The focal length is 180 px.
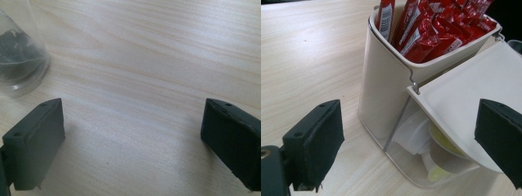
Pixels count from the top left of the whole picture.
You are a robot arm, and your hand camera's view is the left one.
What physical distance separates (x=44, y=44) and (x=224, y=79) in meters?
0.141

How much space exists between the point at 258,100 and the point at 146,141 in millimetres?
83

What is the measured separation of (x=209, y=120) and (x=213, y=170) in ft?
0.110

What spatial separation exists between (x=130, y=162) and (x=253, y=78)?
108 millimetres

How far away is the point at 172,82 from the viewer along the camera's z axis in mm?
129

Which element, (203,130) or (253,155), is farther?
(203,130)

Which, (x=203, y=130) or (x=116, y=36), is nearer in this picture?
(x=203, y=130)

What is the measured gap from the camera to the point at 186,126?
11.3 centimetres

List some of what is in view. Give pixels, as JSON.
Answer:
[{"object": "clear plastic cup", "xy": [6, 49]}]

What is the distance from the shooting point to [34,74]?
0.123m

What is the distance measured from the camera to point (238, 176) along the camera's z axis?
7.4 centimetres

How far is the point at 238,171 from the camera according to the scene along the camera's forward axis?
7.4 centimetres

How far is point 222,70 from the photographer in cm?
13.6

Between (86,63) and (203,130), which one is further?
(86,63)

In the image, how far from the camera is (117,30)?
5.93 inches

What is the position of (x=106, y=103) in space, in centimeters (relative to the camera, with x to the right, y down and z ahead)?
(-1.6, 0.4, 11.7)

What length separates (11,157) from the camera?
57 mm

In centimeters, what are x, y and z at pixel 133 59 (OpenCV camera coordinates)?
(0.2, -3.0, 13.6)
